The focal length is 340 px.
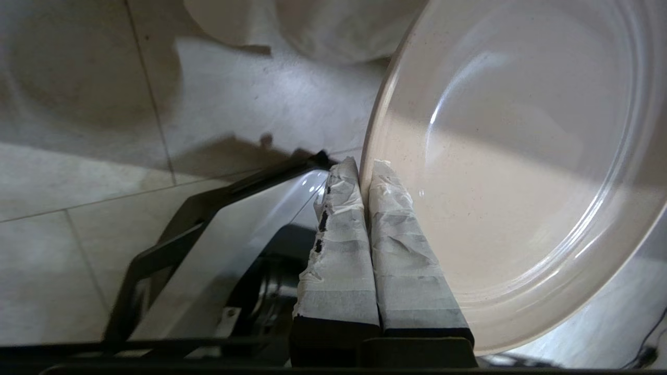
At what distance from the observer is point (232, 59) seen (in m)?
0.62

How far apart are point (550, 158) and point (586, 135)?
23 mm

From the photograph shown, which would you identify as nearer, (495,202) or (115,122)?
(495,202)

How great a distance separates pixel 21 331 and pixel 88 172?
0.34m

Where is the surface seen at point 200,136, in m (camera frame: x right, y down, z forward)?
(-0.256, -0.108, 0.649)

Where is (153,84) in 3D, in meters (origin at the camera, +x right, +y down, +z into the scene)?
(-0.313, -0.187, 0.586)

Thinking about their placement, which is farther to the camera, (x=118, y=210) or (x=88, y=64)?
(x=118, y=210)

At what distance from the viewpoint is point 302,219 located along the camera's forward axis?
0.51m

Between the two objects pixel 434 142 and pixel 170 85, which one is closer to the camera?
pixel 434 142

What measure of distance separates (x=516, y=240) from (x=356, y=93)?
606mm

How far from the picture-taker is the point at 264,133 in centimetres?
70.0

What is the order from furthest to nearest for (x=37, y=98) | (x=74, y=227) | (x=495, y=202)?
(x=74, y=227)
(x=37, y=98)
(x=495, y=202)

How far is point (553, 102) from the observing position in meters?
0.17

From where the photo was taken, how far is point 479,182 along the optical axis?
178mm

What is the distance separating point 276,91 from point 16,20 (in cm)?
39.6

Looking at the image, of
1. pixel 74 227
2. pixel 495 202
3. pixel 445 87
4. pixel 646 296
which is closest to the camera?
pixel 445 87

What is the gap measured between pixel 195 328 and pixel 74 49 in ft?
1.54

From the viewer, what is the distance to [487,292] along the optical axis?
18.5 cm

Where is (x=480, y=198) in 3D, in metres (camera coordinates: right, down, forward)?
(0.078, 0.003, 0.181)

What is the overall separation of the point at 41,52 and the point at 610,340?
8.763 feet

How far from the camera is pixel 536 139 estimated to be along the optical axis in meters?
0.18

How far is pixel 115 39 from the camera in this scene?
0.54 meters

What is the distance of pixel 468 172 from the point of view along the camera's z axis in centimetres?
17.4
